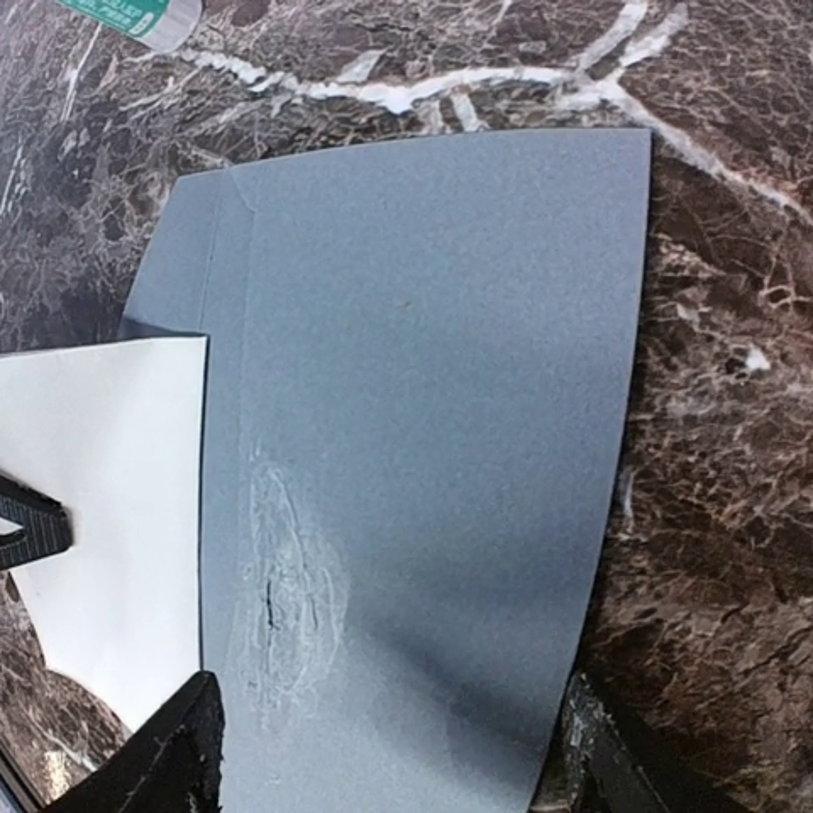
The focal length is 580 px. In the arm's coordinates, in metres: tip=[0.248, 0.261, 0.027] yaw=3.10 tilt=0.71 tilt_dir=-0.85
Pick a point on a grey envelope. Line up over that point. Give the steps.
Grey envelope: at (415, 305)
Spot straight below the gripper: (433, 672)
Error right in the image: about -0.003 m
Error up in the image: about 0.072 m
Image right, in the arm's axes = (cos(yaw), sin(yaw)) = (cos(3.10), sin(3.10)) = (-0.999, 0.042)
Image up, in the arm's axes = (-sin(yaw), cos(yaw)) = (-0.042, -0.999)
Move = error right * image right + error up * image up = -0.003 * (-0.999, 0.042) + 0.072 * (-0.042, -0.999) = (0.000, -0.072) m
Goal = tip + move = (0.248, 0.261) + (0.000, -0.072) = (0.248, 0.189) m
Distance to move = sqrt(0.000^2 + (-0.072)^2) = 0.072 m
Lined up already (within 0.02 m)? 0.072 >= 0.02, so no
